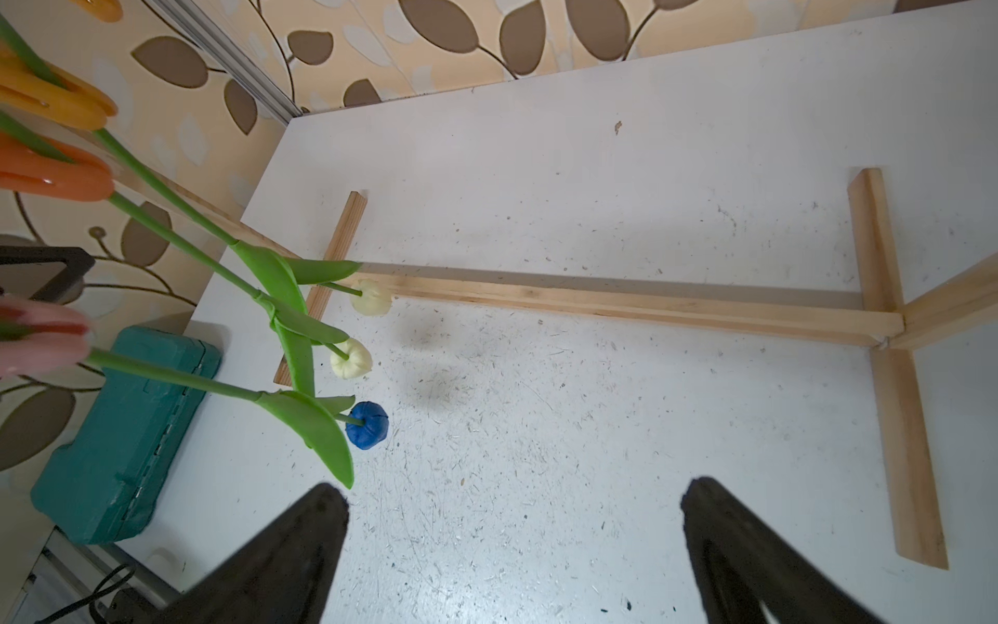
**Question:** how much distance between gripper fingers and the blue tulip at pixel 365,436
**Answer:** approx. 23.5 centimeters

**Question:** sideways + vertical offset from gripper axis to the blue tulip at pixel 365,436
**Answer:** left 12.0 centimeters, down 13.4 centimeters

